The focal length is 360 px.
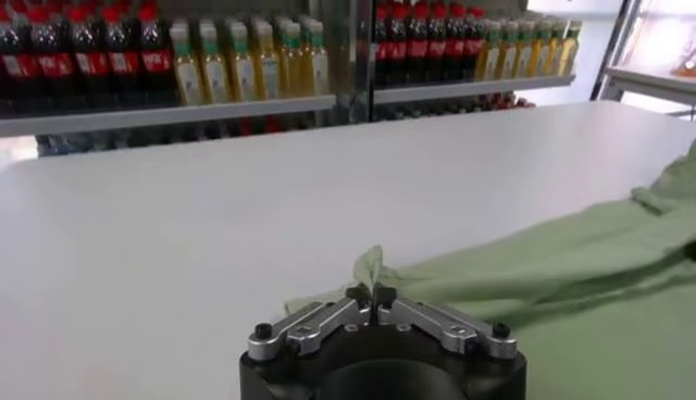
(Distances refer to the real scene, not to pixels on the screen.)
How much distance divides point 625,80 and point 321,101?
1.000m

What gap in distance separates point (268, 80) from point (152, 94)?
300 mm

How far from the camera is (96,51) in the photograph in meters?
0.845

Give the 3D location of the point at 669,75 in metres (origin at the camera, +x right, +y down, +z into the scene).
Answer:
(0.975, -0.390, 1.085)

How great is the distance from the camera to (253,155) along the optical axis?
1.758 feet

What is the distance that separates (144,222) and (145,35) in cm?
69.9

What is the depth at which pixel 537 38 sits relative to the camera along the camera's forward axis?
1234 mm

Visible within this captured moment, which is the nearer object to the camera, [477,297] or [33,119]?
[477,297]

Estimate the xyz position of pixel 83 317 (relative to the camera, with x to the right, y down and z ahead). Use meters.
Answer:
(-0.215, 0.092, 0.284)

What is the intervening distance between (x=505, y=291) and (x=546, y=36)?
4.185 ft

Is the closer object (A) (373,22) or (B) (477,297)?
(B) (477,297)

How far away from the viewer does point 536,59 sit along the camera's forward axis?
126.7 centimetres

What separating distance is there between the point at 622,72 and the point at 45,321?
1.535m

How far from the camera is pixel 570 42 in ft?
4.216

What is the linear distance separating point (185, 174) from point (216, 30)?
683 mm

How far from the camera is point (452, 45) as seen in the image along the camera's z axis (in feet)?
3.713

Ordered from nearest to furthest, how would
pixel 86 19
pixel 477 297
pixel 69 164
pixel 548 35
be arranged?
pixel 477 297, pixel 69 164, pixel 86 19, pixel 548 35

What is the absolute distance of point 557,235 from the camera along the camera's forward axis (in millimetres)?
383

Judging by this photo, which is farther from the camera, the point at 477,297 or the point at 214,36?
the point at 214,36

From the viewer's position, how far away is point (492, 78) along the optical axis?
1.242 meters

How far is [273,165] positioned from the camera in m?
0.511

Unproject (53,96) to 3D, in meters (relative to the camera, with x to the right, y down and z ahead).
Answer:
(-0.722, -0.259, 0.857)

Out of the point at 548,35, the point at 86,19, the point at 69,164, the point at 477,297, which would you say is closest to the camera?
the point at 477,297
